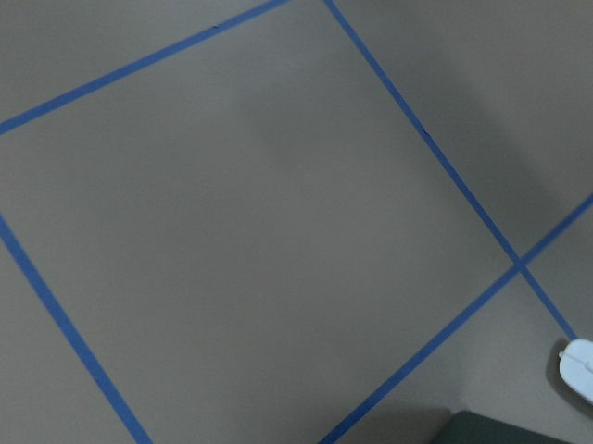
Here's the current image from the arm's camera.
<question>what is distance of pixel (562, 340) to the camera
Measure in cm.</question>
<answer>45.4 centimetres, roughly.</answer>
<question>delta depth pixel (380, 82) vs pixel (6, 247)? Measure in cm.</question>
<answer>Around 12.1 centimetres, I think.</answer>
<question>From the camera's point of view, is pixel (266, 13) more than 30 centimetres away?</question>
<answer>yes</answer>
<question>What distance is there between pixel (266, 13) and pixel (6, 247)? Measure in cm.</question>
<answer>About 33.9 centimetres apart.</answer>
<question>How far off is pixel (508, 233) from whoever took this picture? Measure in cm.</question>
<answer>47.1 centimetres.</answer>
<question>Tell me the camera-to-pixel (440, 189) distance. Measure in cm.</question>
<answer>That's 46.5 centimetres.</answer>
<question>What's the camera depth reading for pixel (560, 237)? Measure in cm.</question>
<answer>I'd say 48.5 centimetres.</answer>
